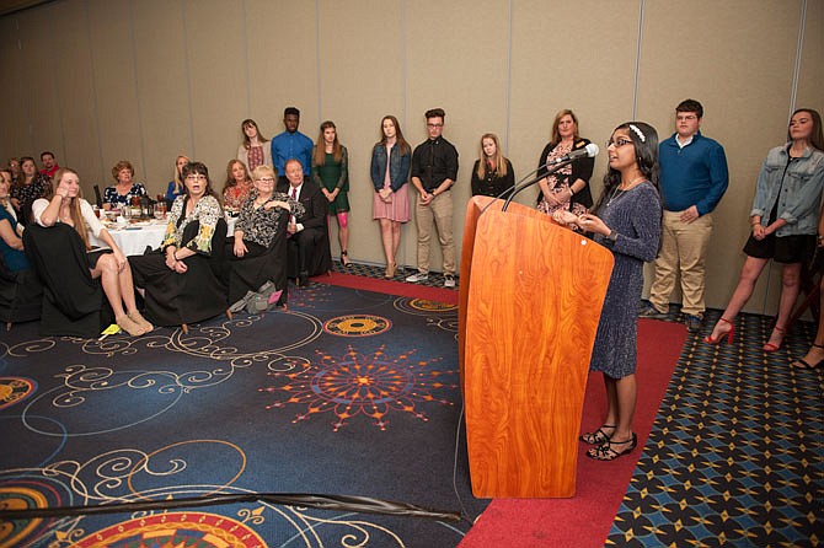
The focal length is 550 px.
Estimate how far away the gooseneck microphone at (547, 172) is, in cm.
203.3
